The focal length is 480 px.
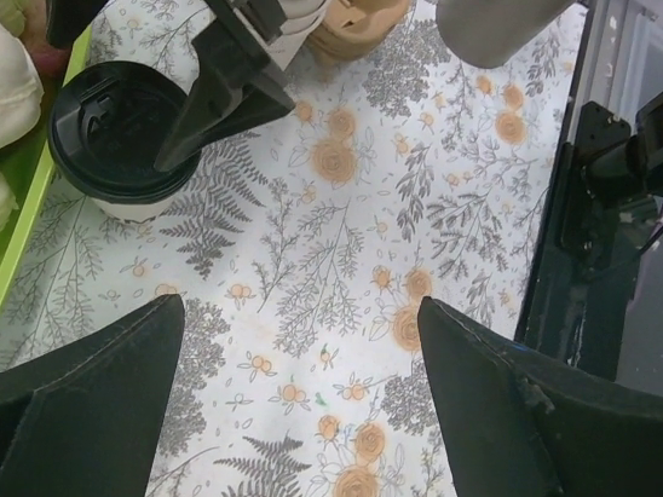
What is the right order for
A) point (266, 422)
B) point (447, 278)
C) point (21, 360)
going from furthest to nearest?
point (447, 278), point (266, 422), point (21, 360)

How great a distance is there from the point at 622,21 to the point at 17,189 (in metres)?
0.741

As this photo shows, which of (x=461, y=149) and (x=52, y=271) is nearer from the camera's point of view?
(x=52, y=271)

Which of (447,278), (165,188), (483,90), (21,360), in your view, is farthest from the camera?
(483,90)

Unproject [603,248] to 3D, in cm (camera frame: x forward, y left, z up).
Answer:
(53.6, -29.9, 0.0)

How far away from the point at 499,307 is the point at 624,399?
0.423m

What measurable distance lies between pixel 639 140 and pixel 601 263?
13.4cm

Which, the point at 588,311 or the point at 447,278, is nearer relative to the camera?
the point at 447,278

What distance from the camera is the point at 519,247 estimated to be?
1.660ft

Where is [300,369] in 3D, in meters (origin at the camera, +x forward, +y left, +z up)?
(0.397, 0.026, -0.101)

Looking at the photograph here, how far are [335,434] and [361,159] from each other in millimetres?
252

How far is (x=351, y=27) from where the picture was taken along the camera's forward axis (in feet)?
1.335

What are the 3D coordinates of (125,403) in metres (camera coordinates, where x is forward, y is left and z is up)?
(0.101, 0.045, -0.034)

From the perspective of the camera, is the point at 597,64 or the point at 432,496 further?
the point at 597,64

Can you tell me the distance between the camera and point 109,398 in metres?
0.093

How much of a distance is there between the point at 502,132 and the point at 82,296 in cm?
45.1

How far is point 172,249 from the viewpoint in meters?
0.381

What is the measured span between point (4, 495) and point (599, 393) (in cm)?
9.0

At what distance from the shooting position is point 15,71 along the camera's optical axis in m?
0.247

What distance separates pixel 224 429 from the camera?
1.198 feet

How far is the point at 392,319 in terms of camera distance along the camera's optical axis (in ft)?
1.433

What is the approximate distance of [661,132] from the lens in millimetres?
444

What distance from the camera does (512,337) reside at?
1.569 ft
